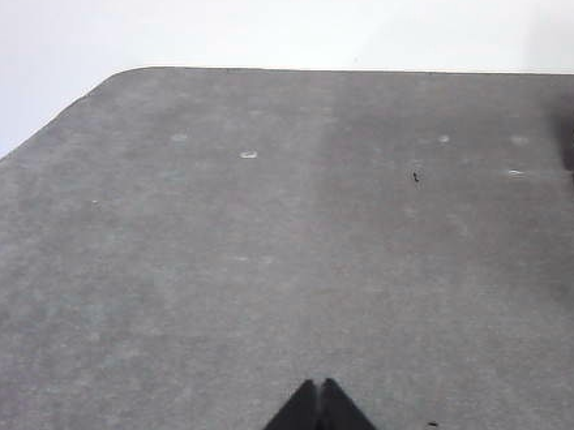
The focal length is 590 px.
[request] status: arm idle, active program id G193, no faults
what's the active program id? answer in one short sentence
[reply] the active program id is G193.
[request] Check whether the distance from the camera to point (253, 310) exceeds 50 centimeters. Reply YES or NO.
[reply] NO.
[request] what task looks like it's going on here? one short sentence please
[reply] no clear task is going on, since the gripper is just over a mostly bare surface.
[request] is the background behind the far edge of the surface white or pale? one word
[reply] yes
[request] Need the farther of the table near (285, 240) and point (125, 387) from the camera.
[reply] The table near (285, 240) is further.
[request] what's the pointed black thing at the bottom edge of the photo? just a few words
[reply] tips of the gripper
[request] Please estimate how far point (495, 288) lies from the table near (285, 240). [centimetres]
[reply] Roughly 13.6 centimeters.
